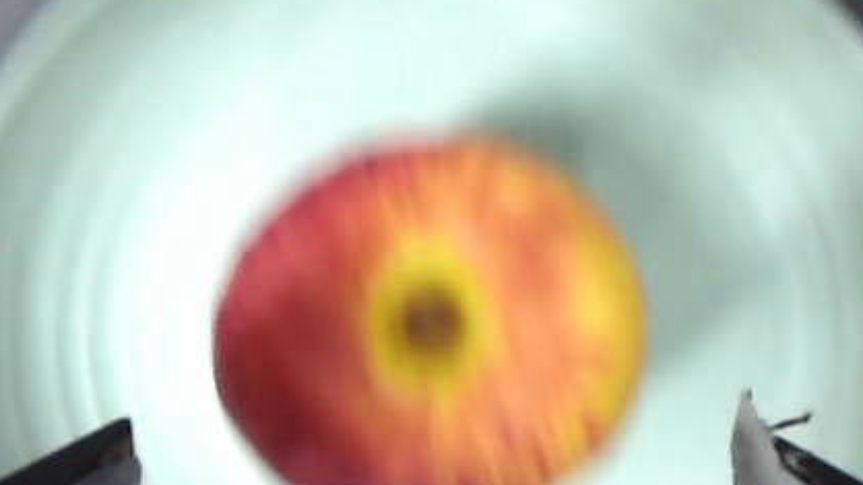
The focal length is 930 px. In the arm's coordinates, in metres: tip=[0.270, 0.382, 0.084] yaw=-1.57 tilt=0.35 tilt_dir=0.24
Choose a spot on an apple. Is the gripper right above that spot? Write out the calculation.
Apple: at (428, 329)
Where the gripper would land: (445, 438)
Error right in the image ≈ -0.003 m
Error up in the image ≈ 0.016 m
Image right, in the arm's axes = (cos(yaw), sin(yaw)) = (cos(-1.57), sin(-1.57)) = (0.001, -1.000)
Image up, in the arm's axes = (-sin(yaw), cos(yaw)) = (1.000, 0.001)
Move = error right * image right + error up * image up = -0.003 * (0.001, -1.000) + 0.016 * (1.000, 0.001) = (0.016, 0.003) m
Goal = tip + move = (0.270, 0.382) + (0.016, 0.003) = (0.286, 0.385) m
Distance to move = sqrt(0.016^2 + 0.003^2) = 0.016 m
Lined up (within 0.02 m)? 0.016 < 0.02, so yes
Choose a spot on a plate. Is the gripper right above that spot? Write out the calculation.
Plate: at (137, 81)
Where the gripper would land: (445, 438)
Error right in the image ≈ -0.070 m
Error up in the image ≈ 0.061 m
Image right, in the arm's axes = (cos(yaw), sin(yaw)) = (cos(-1.57), sin(-1.57)) = (0.001, -1.000)
Image up, in the arm's axes = (-sin(yaw), cos(yaw)) = (1.000, 0.001)
Move = error right * image right + error up * image up = -0.070 * (0.001, -1.000) + 0.061 * (1.000, 0.001) = (0.061, 0.070) m
Goal = tip + move = (0.270, 0.382) + (0.061, 0.070) = (0.331, 0.452) m
Distance to move = sqrt(0.061^2 + 0.070^2) = 0.093 m
Lined up (within 0.02 m)? 0.093 >= 0.02, so no
